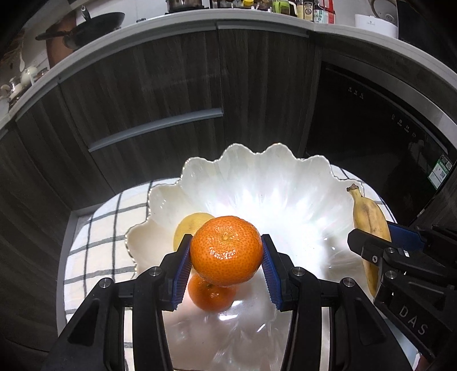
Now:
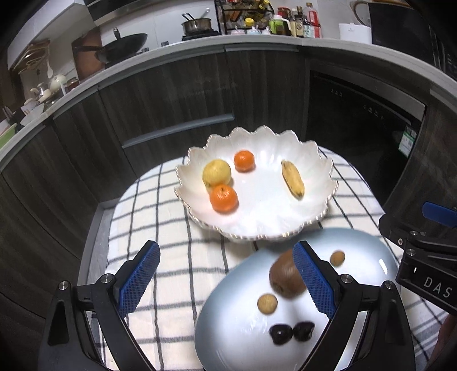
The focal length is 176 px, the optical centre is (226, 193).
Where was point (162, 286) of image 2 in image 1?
out of view
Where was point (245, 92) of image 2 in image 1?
[239, 82]
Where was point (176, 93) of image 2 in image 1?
[151, 82]
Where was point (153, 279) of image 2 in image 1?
out of view
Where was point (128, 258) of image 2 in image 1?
hidden
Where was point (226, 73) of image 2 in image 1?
[216, 57]
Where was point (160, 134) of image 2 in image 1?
[132, 134]
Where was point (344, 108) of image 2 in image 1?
[364, 112]
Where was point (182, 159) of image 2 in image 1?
[148, 185]
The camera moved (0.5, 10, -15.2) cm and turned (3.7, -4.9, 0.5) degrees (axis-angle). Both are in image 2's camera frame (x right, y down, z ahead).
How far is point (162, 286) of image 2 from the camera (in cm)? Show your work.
Match in image 1: out of view, so can't triangulate
Depth by eye: about 22.9 cm
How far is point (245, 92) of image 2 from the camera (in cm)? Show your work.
Match in image 1: (239, 82)
Lens distortion: too large to triangulate
Depth by eye: about 71.7 cm
